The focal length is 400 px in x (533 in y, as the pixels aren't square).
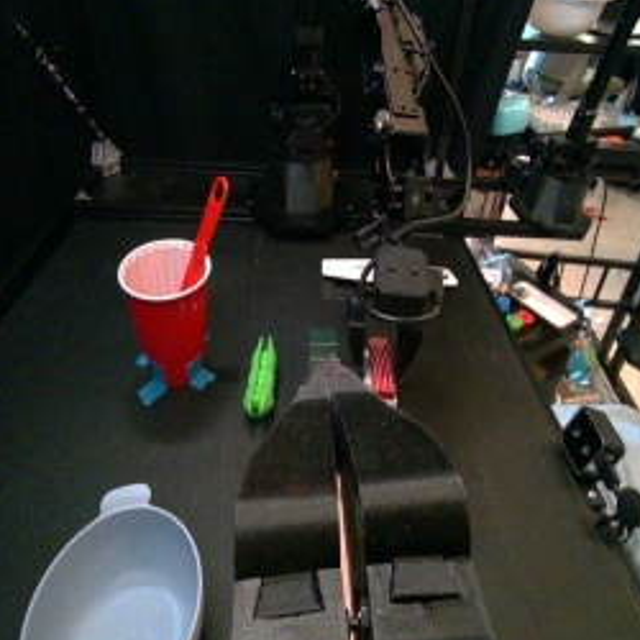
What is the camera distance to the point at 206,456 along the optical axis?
42.8 cm

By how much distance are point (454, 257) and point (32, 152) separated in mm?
710

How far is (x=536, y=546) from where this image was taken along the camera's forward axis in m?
0.381

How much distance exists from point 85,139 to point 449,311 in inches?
28.46

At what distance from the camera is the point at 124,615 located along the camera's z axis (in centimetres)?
31.9

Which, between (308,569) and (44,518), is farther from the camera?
(44,518)

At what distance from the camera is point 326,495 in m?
0.070

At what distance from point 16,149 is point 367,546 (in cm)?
75.2

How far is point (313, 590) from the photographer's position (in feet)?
0.211

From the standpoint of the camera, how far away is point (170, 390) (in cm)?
48.2

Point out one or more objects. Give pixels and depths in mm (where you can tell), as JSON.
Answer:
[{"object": "red cup", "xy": [167, 298]}, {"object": "green sushi", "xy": [259, 375], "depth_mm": 465}]

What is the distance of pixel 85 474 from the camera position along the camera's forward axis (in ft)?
1.336

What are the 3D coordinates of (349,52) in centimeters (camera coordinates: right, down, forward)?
(5.8, -40.0, 79.6)

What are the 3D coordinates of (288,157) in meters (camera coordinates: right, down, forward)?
(-0.055, -0.208, 0.684)

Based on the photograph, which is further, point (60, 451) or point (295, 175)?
point (295, 175)

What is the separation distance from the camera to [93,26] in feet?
2.507

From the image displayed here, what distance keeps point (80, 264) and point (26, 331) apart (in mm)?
127

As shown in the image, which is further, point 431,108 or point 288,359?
point 431,108
